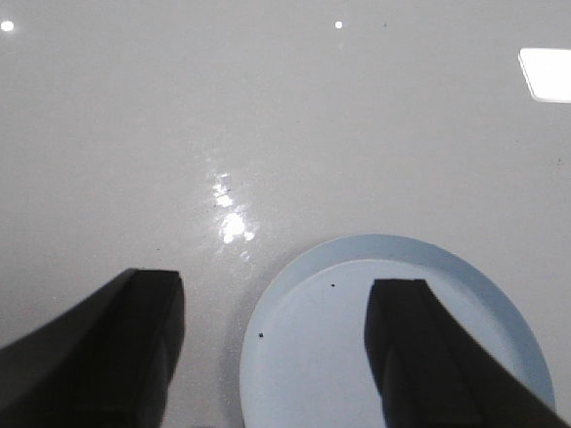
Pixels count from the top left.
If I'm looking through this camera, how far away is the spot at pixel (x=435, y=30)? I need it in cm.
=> 48.6cm or so.
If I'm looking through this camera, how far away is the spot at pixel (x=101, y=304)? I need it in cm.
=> 9.4cm or so.
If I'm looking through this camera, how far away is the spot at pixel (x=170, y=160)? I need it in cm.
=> 38.6cm or so.
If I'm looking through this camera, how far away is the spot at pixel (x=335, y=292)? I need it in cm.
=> 33.5cm or so.
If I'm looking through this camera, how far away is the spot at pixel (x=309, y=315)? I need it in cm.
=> 32.5cm or so.
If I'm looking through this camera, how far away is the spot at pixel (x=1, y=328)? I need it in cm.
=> 31.1cm or so.
